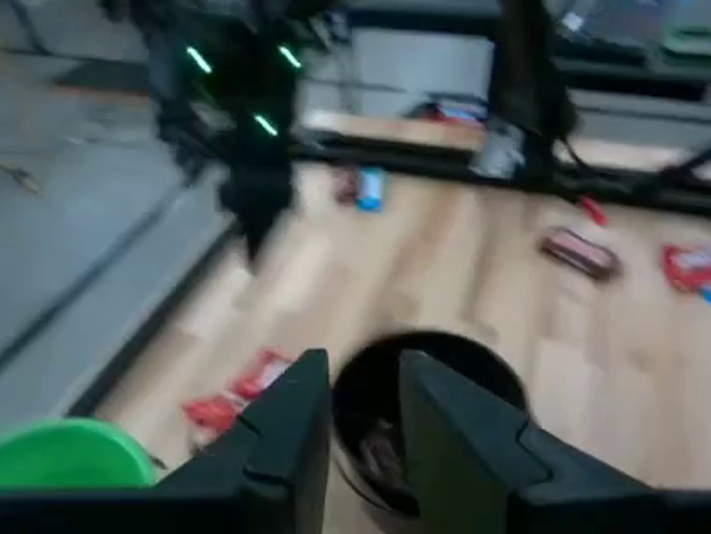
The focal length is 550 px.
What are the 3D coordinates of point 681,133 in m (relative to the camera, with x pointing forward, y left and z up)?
(2.393, -1.358, 0.559)

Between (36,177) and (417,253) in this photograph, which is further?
(36,177)

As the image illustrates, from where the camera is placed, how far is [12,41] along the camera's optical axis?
413.5 centimetres

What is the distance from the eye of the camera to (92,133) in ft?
9.66

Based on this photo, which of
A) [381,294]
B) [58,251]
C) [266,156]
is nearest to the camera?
[266,156]

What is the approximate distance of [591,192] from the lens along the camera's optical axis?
30.98 inches

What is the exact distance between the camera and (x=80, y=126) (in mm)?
3026

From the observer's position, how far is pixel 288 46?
1.487 feet

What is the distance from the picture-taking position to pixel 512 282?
2.198 ft

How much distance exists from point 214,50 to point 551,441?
0.42m

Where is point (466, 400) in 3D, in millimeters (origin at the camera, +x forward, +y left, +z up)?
(82, -16, -20)

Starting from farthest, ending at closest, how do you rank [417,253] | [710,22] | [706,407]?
[710,22], [417,253], [706,407]

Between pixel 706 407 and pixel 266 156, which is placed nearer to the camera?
pixel 266 156

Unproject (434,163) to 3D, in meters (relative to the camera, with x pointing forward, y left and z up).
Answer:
(0.862, -0.120, 0.159)

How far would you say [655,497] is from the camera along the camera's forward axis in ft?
0.13

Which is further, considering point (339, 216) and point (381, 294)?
point (339, 216)

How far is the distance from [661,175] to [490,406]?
0.79 m

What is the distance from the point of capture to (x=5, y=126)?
3041mm

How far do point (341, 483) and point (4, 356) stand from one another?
1.69 meters

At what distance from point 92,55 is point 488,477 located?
4531 millimetres

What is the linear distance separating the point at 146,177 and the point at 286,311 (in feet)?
7.20

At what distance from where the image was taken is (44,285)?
1990 mm

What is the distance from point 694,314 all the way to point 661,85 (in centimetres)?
53.9
